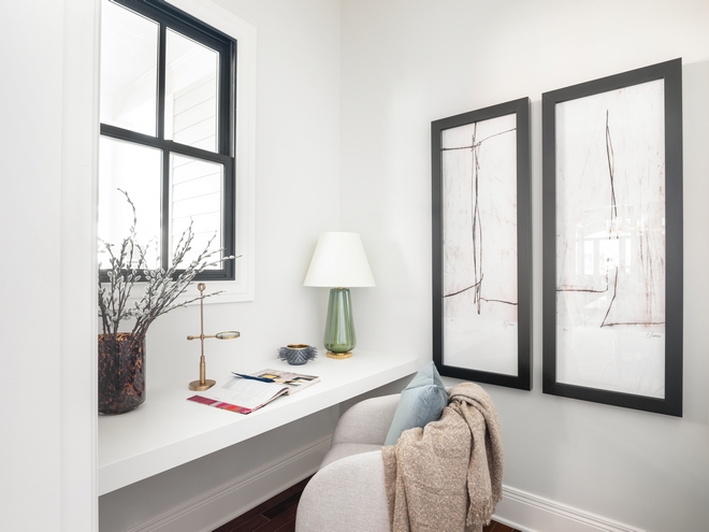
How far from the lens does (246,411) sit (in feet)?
4.60

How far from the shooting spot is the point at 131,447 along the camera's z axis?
3.73ft

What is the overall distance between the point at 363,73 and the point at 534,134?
1.13m

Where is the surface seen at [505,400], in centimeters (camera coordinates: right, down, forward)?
(71, 63, 195)

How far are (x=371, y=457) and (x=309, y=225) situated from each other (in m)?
1.44

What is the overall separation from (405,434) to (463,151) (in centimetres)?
138

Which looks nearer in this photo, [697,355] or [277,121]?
[697,355]

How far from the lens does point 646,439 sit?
160 cm

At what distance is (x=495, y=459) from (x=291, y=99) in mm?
1959

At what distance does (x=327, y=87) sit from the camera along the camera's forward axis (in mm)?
2490

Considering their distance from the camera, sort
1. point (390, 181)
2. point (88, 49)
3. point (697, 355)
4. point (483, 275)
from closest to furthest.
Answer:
point (88, 49)
point (697, 355)
point (483, 275)
point (390, 181)

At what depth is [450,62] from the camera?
6.95 ft

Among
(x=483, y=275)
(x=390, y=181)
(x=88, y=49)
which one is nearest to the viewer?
(x=88, y=49)

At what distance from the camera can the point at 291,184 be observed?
227 cm

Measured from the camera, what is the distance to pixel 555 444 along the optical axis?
1803 millimetres

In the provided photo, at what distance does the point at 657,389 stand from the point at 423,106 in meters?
1.65

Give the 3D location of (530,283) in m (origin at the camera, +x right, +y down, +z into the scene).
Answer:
(0.77, 0.08, 1.82)

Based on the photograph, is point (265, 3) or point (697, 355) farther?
point (265, 3)

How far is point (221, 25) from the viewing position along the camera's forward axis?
1906mm

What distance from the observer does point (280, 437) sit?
7.22ft

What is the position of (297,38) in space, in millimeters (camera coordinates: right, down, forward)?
(-318, -1259, 2297)

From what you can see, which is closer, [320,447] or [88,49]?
[88,49]

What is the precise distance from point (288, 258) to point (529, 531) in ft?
5.63
